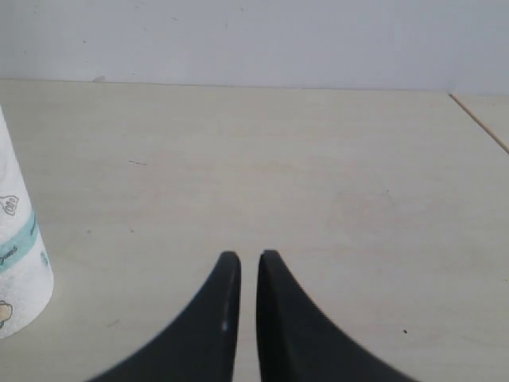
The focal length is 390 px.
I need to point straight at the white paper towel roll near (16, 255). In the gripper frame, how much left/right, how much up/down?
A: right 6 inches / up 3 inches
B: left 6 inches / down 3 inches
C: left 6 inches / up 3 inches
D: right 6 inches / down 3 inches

B

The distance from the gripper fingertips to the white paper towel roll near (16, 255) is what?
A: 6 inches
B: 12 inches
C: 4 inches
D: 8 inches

D

